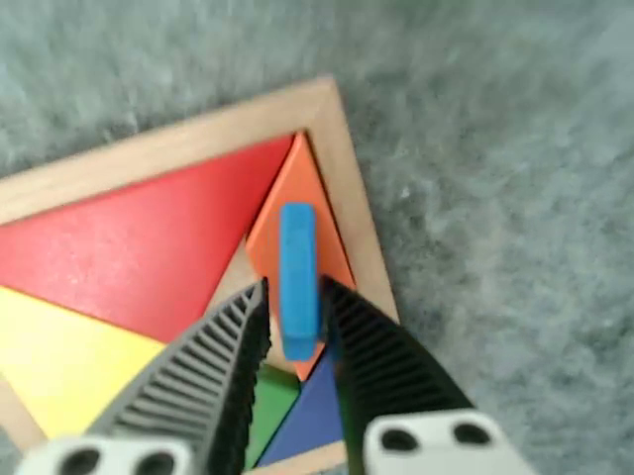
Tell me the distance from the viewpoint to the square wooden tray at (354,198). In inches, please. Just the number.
4.8
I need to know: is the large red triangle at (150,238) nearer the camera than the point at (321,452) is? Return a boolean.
True
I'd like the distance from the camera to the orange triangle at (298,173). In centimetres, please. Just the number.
11.7
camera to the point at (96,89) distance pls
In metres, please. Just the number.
0.112
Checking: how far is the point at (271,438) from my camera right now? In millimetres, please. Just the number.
146
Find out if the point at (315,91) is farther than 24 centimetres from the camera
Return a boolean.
False
